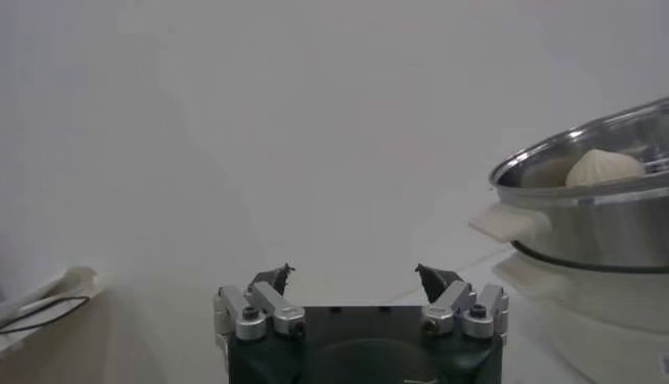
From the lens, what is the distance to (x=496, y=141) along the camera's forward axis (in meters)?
0.65

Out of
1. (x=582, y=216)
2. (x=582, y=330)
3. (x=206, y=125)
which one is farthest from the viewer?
(x=206, y=125)

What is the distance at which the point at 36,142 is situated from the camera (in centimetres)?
59.3

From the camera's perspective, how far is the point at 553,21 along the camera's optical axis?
2.037 feet

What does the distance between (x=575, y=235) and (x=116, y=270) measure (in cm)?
72.5

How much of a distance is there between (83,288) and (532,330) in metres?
0.73

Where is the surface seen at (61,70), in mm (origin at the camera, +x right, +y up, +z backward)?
(-466, 208, -576)

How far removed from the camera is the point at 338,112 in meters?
0.62

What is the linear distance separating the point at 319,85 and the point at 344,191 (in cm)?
19.8

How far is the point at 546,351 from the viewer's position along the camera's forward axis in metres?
0.41

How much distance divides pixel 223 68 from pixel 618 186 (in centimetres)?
57.2

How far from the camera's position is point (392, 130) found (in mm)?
635

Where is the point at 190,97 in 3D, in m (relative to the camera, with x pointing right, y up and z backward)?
(-0.255, 0.168, -0.599)

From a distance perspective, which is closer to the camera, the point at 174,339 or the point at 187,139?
the point at 187,139

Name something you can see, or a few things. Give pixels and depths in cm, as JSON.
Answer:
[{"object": "baozi", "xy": [604, 167], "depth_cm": 38.6}, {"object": "steamer", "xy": [596, 197], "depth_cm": 26.0}]

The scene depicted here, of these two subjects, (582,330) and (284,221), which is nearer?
(582,330)

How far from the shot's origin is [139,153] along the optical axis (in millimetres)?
610

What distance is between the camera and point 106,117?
595mm
